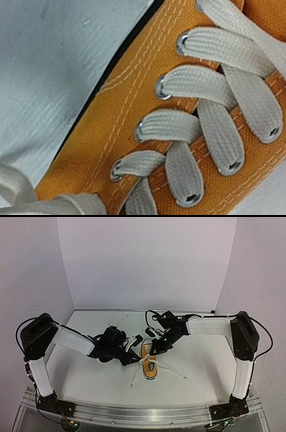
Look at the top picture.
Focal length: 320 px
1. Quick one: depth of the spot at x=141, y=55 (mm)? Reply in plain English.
Estimated at 119 mm.
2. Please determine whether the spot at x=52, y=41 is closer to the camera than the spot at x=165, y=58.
Nope
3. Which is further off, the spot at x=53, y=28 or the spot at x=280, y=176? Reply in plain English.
Looks like the spot at x=53, y=28.
